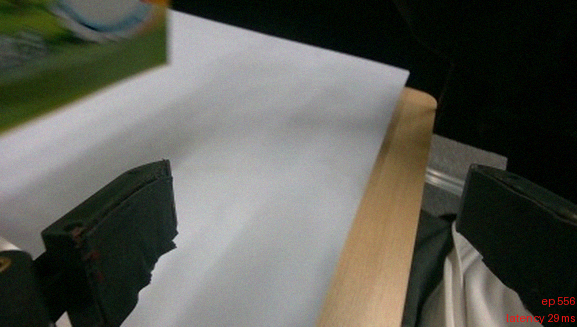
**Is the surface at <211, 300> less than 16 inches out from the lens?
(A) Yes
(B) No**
A

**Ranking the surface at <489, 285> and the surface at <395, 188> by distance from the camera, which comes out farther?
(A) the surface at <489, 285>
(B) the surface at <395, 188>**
B

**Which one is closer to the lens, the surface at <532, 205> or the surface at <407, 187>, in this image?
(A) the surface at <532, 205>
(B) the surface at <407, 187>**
A

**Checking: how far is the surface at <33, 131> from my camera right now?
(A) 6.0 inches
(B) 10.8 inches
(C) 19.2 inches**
B

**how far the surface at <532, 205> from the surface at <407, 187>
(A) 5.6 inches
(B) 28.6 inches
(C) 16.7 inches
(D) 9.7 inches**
D

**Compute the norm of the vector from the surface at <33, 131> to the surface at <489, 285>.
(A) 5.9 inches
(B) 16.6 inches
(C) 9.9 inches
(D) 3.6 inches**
B

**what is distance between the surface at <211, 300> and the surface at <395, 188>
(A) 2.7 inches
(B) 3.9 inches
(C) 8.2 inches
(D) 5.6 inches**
C

